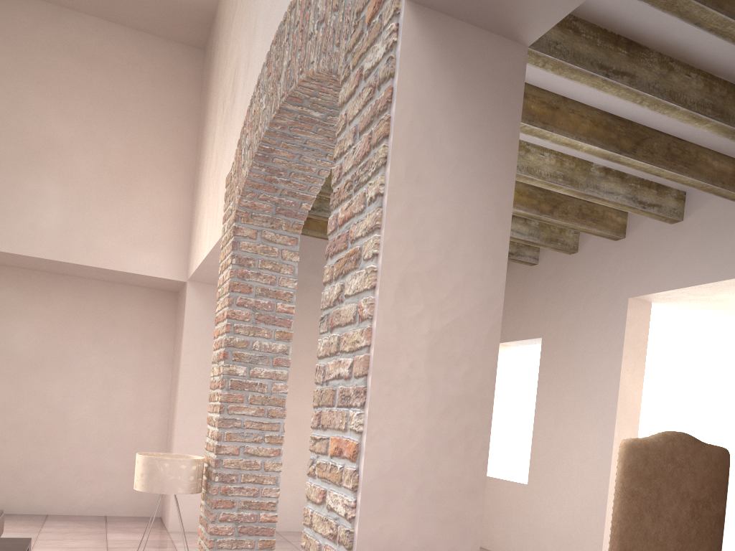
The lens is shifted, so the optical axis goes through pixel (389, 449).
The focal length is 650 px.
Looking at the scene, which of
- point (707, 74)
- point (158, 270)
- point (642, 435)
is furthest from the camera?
point (642, 435)

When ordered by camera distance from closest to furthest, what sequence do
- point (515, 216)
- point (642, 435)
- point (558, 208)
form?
point (558, 208) → point (515, 216) → point (642, 435)

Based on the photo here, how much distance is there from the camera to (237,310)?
373cm

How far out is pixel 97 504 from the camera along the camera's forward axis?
6.27 metres

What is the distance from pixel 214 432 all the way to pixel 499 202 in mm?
2478

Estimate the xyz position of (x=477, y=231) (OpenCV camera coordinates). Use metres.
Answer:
(0.24, -0.60, 1.80)

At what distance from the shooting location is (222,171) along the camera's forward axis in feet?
14.1

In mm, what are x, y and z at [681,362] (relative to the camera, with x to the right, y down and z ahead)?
(3585, -1064, 7988)

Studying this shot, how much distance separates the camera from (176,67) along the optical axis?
18.5 feet

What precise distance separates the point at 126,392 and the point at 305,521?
4844 mm

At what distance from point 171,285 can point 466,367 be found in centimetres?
498

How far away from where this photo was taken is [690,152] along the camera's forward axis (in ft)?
12.2

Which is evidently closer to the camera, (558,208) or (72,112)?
(558,208)

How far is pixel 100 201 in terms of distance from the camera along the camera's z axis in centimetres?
548

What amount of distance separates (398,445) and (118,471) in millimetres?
5294

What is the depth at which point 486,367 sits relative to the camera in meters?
1.85

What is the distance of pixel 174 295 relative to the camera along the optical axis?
21.0 feet

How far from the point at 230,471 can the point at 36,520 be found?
3.03 meters

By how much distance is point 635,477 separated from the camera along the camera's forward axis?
9.93 ft

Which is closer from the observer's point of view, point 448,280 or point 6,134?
point 448,280

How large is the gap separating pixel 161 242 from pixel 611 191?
12.3ft

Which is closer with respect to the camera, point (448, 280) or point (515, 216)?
point (448, 280)

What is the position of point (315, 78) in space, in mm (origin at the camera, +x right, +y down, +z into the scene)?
(-276, -1383, 2427)
